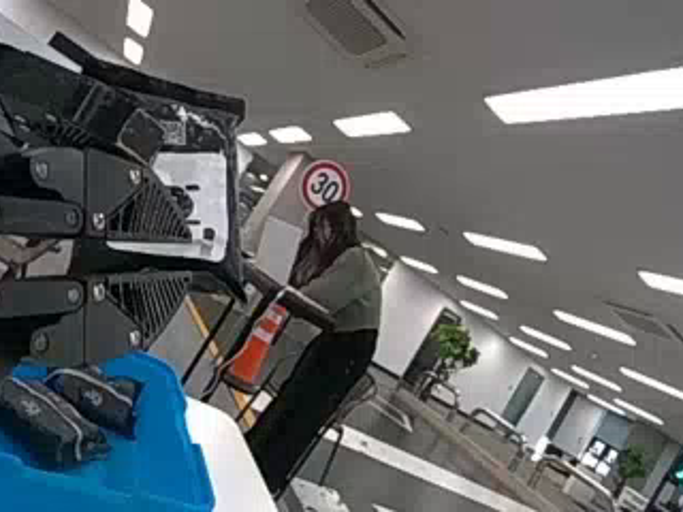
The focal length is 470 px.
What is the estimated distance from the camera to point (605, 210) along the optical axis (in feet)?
11.544

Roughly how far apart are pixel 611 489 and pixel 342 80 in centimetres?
591.5

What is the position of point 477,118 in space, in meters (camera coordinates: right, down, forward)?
(0.986, -1.006, 3.381)

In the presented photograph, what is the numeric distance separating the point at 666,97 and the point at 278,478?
2583 mm

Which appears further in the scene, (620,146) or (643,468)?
(643,468)

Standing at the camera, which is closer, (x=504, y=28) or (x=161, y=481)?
(x=161, y=481)

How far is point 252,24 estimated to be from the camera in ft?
12.935

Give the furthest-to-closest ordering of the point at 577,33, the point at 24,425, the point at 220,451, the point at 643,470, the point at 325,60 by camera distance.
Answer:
the point at 643,470 > the point at 325,60 > the point at 577,33 > the point at 220,451 > the point at 24,425

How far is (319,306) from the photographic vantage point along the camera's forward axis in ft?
6.824

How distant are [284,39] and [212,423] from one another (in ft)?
12.340

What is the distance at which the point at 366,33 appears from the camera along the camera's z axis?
3150mm

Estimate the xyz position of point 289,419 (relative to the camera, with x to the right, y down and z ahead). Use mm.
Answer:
(-250, 776, 2198)

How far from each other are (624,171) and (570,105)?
72.6cm

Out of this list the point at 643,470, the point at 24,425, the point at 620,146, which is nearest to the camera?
the point at 24,425

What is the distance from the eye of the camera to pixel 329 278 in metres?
2.211

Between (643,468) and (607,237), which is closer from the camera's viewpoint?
(607,237)

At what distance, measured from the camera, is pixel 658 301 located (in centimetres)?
440.5

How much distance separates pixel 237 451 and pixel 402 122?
12.067 ft

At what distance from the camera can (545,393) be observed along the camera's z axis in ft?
20.583

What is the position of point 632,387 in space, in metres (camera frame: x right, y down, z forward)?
(4.019, 1.814, 6.410)

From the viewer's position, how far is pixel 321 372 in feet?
7.273

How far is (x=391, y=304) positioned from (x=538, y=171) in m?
3.396

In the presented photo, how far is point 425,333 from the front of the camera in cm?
643.2
